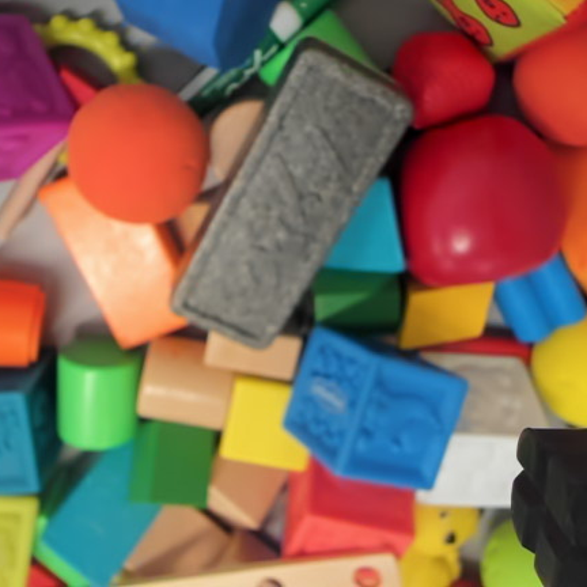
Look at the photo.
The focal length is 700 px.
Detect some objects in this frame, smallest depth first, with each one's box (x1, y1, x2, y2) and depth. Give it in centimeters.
1. gray rectangular block: [173, 39, 413, 348]; 26.8 cm
2. orange ball: [68, 84, 209, 223]; 27.0 cm
3. red plastic apple: [401, 115, 565, 285]; 28.7 cm
4. blue textured cube: [284, 327, 469, 489]; 29.4 cm
5. green cylinder block: [260, 10, 376, 86]; 29.9 cm
6. blue textured cube: [325, 178, 405, 274]; 30.9 cm
7. green cylinder block: [57, 338, 144, 451]; 33.5 cm
8. blue textured cube: [42, 443, 160, 587]; 35.0 cm

